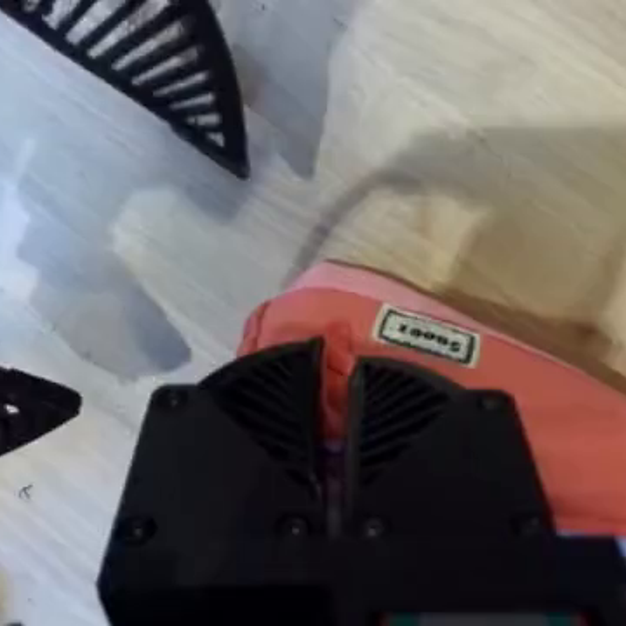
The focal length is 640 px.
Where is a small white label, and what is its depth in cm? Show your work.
Pixel: (407, 329)
Edge pixels: (376, 320), (477, 352)
Size in the image = √((477 - 376)² + (352 - 320)²) = 106 px
Real size ≈ 3.5 cm
Distance from the camera = focal length · real size / size in the image = 640 · 3.5 / 106 = 21.1 cm
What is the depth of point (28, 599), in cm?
33.3
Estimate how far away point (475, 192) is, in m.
0.25
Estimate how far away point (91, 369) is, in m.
0.30
